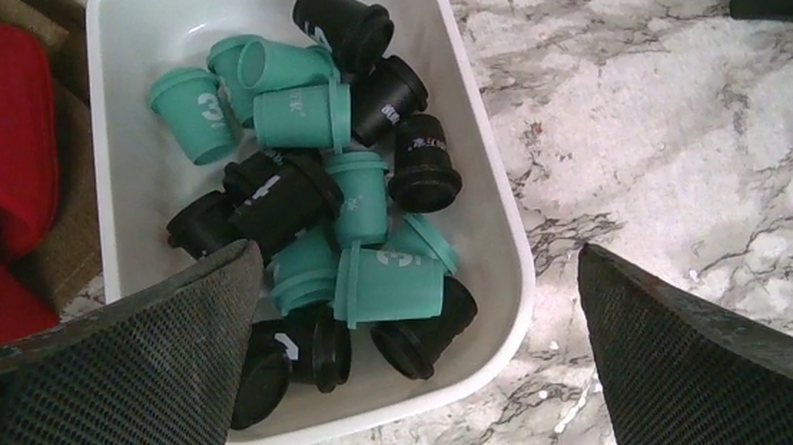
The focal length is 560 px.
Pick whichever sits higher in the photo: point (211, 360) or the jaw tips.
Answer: the jaw tips
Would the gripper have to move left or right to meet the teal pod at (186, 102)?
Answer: left
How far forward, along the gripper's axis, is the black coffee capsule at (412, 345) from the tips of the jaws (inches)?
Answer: around 0.7 in
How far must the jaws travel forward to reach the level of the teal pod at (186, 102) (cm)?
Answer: around 12.4 cm
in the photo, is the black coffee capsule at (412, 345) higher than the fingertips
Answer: no
